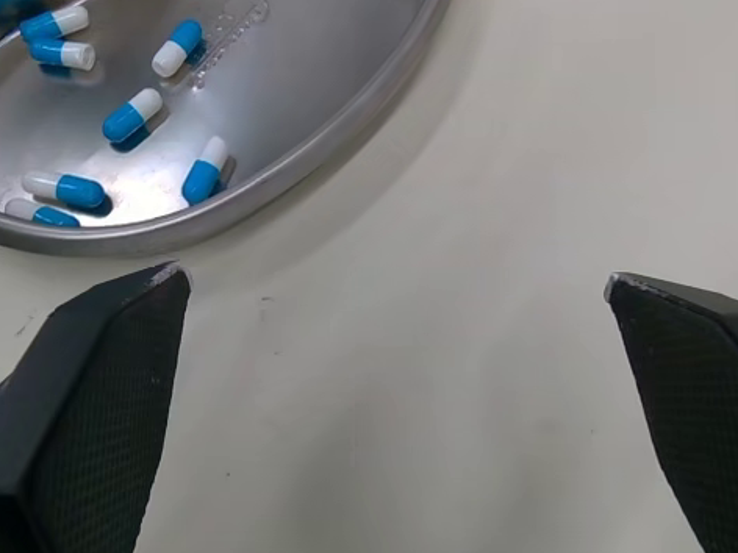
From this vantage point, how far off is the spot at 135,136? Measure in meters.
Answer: It's roughly 0.170 meters from the lens.
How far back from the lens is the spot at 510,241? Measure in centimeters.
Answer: Approximately 16.7 centimeters.
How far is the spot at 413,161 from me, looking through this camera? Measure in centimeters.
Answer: Maybe 17.2 centimeters.
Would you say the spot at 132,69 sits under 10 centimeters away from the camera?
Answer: No.
